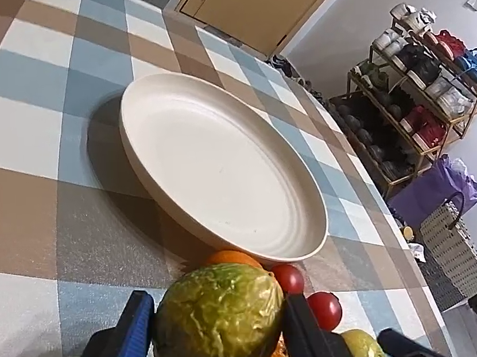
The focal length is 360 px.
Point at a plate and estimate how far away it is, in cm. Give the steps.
Position in the image: (218, 169)
Edges: (125, 90), (317, 251)
Apparent size = √((317 - 125)² + (251 - 90)²) = 251 px
Physical size ≈ 20.7 cm
Distance from the camera = focal length · physical size / apparent size = 360 · 20.7 / 251 = 29.7 cm
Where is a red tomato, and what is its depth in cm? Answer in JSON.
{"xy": [324, 303], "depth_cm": 23.1}
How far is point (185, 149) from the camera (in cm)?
28.5
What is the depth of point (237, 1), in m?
2.464
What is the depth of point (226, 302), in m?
0.106
